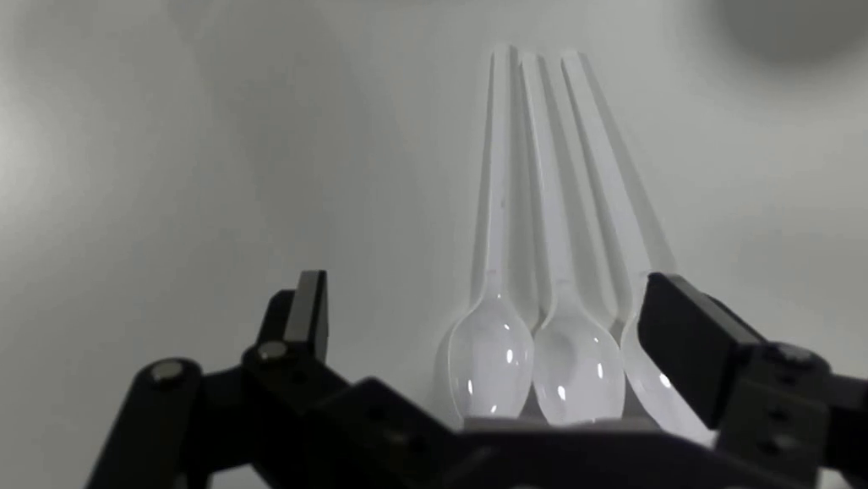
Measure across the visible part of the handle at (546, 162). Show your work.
Actual size ≈ 10.2 cm
Opposite edges: (534, 54), (561, 294)
Size in pixels = √((561 - 534)² + (294 - 54)²) = 242 px
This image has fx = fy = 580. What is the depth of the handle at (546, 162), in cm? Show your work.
Depth = focal length · actual size / size in pixels = 580 · 10.2 / 242 = 24.4 cm
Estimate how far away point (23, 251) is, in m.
0.300
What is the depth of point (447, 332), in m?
0.263
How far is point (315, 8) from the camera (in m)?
0.256
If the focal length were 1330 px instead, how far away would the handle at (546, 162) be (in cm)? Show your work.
Depth = focal length · actual size / size in pixels = 1330 · 10.2 / 242 = 56.1 cm
